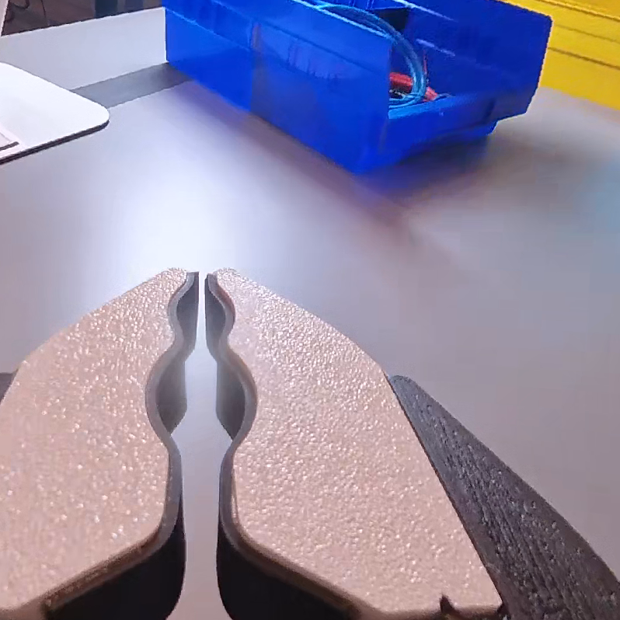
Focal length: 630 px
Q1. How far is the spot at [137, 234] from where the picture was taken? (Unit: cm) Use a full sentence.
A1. The distance from the camera to the spot at [137, 234] is 37.2cm.

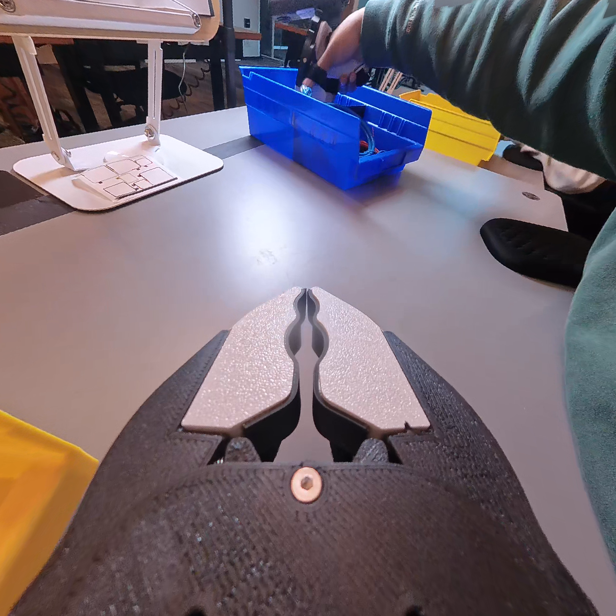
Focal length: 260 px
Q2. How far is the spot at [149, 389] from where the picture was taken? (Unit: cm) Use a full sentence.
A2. The distance from the camera to the spot at [149, 389] is 18.3cm.

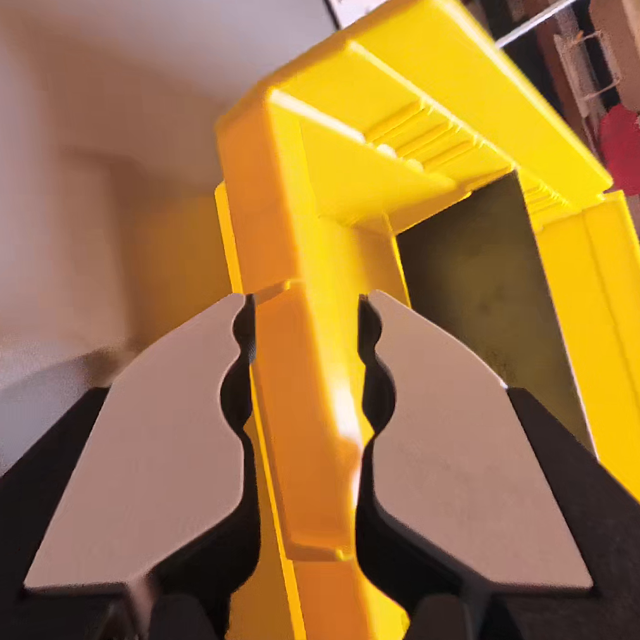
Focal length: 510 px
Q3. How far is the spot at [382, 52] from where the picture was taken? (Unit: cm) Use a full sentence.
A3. The distance from the camera to the spot at [382, 52] is 15.2cm.

